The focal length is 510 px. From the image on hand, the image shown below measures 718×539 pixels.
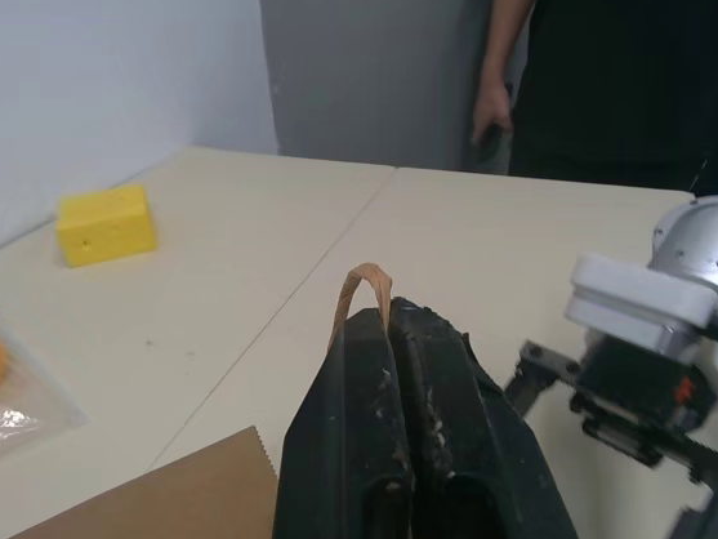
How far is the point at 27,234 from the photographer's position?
0.661 metres

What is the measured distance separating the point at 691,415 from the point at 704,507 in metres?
0.037

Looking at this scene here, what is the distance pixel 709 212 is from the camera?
24.2cm

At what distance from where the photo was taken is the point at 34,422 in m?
0.379

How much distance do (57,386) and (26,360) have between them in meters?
0.055

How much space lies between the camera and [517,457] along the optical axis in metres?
0.060

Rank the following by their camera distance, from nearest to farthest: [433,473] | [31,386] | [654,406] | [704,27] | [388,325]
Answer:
[433,473]
[388,325]
[654,406]
[31,386]
[704,27]

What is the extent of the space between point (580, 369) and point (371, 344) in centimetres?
18.4

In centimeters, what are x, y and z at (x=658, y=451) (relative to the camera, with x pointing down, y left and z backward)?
(8.1, -13.3, -22.3)

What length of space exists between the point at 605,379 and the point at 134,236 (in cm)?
53.5

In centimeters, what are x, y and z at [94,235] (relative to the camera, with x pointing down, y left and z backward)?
(-4.0, 30.6, -58.3)

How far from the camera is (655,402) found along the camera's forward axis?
0.660 feet

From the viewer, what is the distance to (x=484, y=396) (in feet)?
0.221

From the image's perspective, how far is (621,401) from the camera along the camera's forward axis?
0.209 metres

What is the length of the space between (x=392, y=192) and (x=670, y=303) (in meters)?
0.545

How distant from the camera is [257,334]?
1.523 feet

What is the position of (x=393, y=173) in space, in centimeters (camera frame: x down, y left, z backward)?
(-14.5, -5.3, -77.3)

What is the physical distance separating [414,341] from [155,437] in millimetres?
351

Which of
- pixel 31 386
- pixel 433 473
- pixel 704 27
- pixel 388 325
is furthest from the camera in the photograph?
pixel 704 27

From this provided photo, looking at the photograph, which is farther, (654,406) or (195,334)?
(195,334)

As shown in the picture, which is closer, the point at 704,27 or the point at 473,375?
the point at 473,375

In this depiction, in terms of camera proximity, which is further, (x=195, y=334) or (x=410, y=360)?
(x=195, y=334)

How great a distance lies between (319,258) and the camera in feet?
1.880
